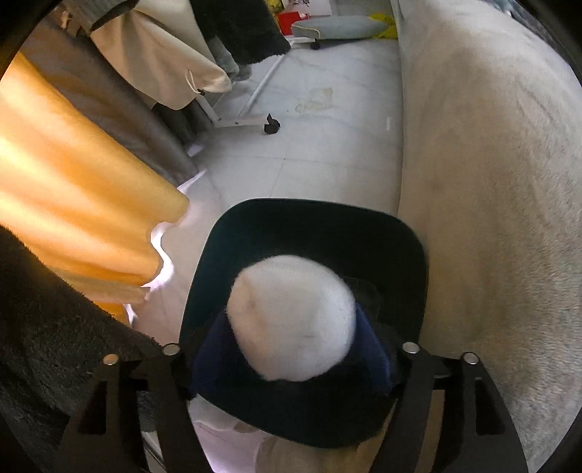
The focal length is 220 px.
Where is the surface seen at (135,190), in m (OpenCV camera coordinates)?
(-0.377, -0.134, 0.439)

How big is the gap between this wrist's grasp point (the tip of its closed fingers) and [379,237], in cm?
13.1

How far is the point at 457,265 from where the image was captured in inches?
4.43

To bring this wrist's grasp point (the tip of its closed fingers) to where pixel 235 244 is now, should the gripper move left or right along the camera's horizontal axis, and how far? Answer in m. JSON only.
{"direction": "left", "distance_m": 0.065}

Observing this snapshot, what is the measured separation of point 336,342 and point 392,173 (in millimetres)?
518

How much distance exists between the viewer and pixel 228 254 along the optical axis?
253mm

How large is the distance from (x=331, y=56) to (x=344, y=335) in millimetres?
1087

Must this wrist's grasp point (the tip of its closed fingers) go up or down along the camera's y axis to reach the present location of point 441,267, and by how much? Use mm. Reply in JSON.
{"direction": "up", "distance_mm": 20}

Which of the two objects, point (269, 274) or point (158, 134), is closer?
point (269, 274)

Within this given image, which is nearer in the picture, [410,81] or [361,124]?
[410,81]

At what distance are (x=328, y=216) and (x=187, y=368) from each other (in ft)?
0.598

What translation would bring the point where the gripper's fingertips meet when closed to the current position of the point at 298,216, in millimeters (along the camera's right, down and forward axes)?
(7, -66, 100)

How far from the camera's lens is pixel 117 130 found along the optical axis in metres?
0.371

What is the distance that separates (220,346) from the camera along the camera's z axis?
8.6 centimetres

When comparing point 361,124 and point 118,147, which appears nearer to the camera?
point 118,147

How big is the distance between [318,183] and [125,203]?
0.497m

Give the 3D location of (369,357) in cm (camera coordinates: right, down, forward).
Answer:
(3.2, 4.5, 7.8)

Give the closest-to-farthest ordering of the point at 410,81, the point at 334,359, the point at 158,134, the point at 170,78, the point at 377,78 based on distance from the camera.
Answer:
the point at 334,359
the point at 170,78
the point at 410,81
the point at 158,134
the point at 377,78

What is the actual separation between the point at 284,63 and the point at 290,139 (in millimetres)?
542

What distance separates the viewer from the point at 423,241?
0.181 meters

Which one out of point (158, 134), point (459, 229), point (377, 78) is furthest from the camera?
point (377, 78)

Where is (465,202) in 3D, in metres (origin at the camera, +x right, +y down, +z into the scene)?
(0.118, -0.029, 0.114)

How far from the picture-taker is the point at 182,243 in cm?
60.1

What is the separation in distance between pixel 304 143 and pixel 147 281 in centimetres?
61.2

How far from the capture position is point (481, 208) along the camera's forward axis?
9.5 centimetres

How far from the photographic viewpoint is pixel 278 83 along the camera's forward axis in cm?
72.1

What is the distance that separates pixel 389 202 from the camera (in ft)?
1.561
